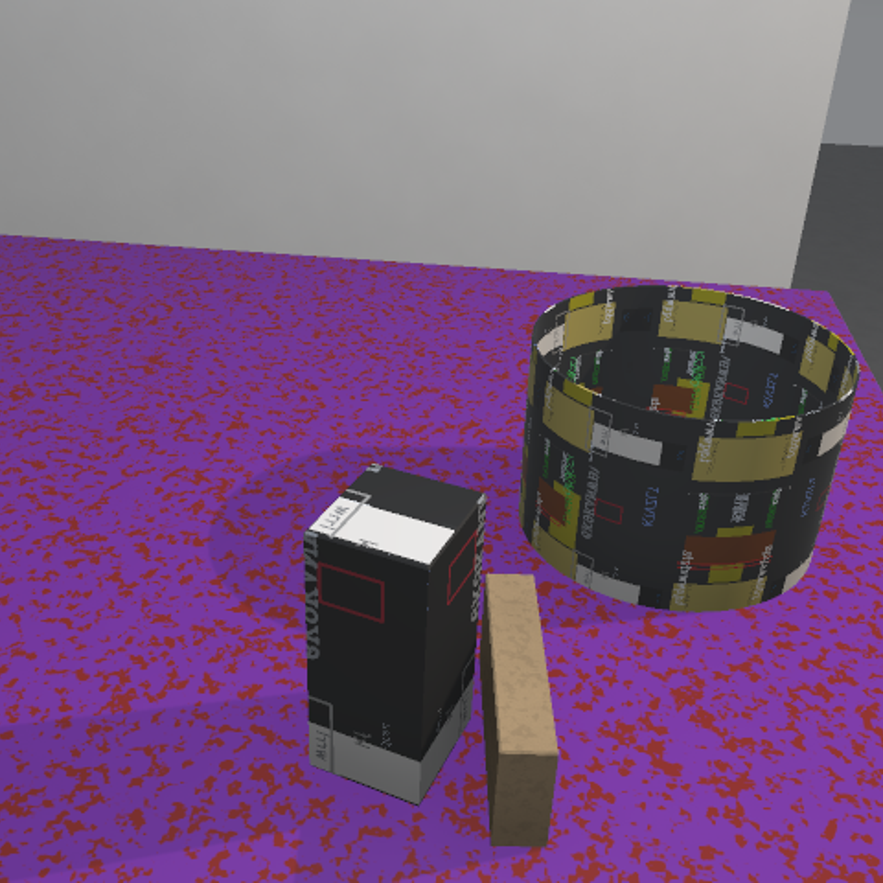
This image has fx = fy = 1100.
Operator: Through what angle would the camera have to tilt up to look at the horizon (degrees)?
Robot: 30°.
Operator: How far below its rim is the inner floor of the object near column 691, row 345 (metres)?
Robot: 0.095 metres.
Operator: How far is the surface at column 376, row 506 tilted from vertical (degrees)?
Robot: 90°.
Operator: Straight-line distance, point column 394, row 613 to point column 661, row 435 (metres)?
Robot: 0.159 metres.
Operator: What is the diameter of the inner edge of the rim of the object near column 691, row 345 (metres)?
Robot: 0.146 metres.
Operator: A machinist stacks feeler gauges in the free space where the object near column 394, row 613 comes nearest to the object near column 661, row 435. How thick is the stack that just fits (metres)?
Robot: 0.104 metres.
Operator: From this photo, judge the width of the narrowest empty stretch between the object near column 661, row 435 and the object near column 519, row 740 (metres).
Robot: 0.061 metres.
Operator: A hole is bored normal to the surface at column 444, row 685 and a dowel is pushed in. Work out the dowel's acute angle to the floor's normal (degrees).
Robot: 90°.
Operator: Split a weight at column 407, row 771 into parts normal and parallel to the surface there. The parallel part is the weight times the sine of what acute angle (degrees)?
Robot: 90°.
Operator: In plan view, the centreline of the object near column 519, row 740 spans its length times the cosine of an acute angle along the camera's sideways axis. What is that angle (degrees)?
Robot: 89°.
